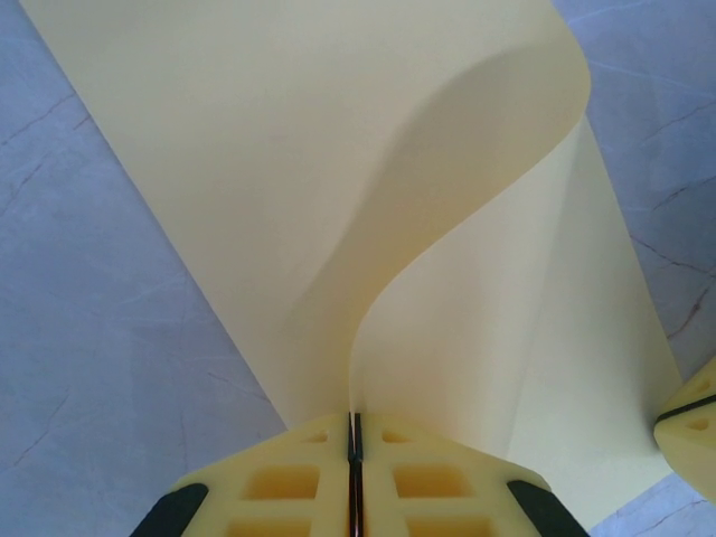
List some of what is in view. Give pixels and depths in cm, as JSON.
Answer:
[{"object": "sheet", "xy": [336, 168], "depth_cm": 9.3}]

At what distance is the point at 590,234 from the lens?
0.352ft

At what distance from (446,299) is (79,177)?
0.262ft

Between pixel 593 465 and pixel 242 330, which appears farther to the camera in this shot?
pixel 593 465

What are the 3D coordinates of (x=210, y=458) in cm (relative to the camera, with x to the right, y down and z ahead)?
(-3.0, 4.1, 9.4)

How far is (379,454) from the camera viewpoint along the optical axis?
70 millimetres

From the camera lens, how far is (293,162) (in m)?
0.09

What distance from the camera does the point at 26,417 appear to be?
8.6cm

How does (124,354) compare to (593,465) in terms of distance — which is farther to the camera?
(593,465)

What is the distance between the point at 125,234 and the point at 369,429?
6.0 cm

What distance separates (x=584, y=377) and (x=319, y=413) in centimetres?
6.8

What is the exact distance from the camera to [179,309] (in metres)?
0.09

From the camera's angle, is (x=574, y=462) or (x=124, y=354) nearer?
(x=124, y=354)

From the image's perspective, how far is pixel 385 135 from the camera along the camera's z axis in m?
0.09

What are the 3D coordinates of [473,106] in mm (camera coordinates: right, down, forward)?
(27, -36, 97)

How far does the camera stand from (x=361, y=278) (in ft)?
0.32

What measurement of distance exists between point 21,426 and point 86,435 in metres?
0.01

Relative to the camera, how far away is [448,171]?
98 mm
